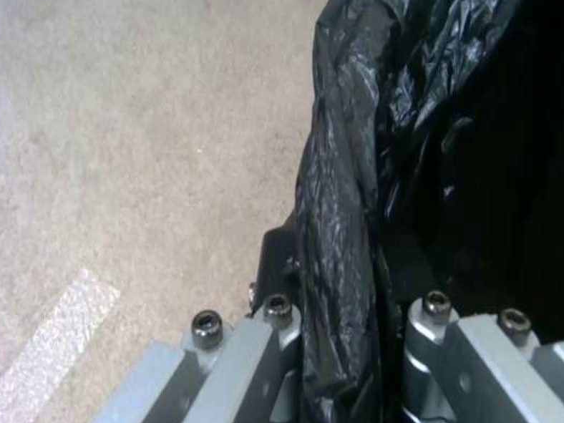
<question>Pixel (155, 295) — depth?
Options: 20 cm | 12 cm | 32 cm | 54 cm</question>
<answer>32 cm</answer>
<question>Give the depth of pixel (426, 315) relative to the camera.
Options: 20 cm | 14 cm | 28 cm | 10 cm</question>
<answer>10 cm</answer>
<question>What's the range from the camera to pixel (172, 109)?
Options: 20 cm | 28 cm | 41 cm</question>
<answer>41 cm</answer>
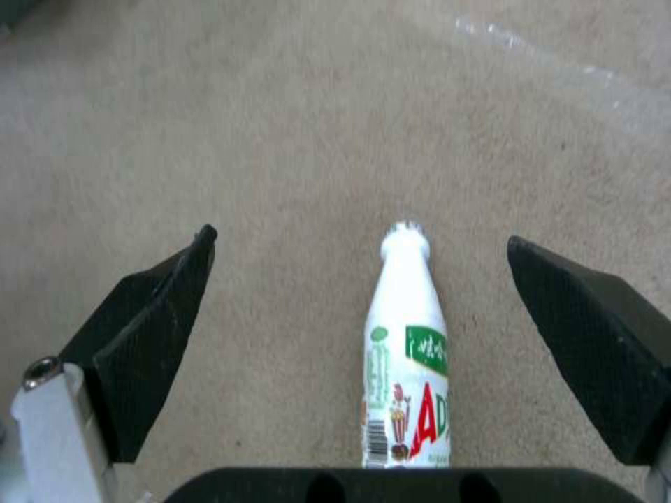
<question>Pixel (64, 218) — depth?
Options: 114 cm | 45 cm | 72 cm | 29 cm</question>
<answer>29 cm</answer>
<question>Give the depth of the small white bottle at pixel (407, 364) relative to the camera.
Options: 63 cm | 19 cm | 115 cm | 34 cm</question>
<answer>19 cm</answer>
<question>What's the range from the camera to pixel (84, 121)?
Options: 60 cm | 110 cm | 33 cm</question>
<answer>33 cm</answer>
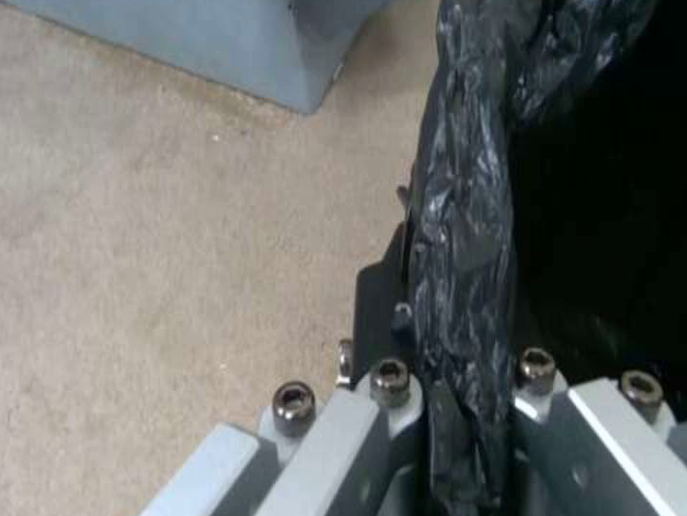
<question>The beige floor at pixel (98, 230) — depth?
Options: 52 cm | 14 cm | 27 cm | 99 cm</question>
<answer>52 cm</answer>
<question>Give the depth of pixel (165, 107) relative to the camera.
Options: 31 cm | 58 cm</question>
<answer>58 cm</answer>
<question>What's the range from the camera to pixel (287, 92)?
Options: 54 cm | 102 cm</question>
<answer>54 cm</answer>
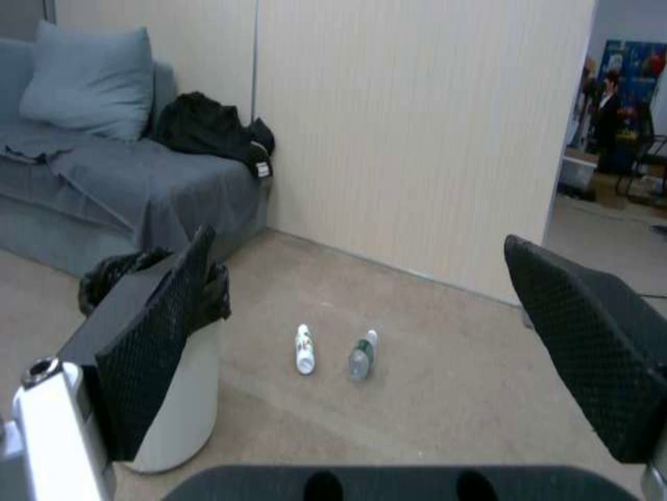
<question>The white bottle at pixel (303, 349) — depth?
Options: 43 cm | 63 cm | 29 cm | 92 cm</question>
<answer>92 cm</answer>
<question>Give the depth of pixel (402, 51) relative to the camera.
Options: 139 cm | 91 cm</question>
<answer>139 cm</answer>
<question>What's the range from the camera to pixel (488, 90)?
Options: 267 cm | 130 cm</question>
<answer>130 cm</answer>
